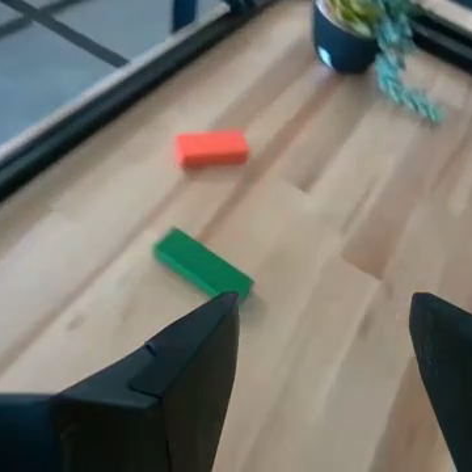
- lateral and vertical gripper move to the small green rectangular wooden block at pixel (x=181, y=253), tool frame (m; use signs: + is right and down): -0.093, 0.060
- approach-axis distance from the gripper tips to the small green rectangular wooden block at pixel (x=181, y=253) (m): 0.192
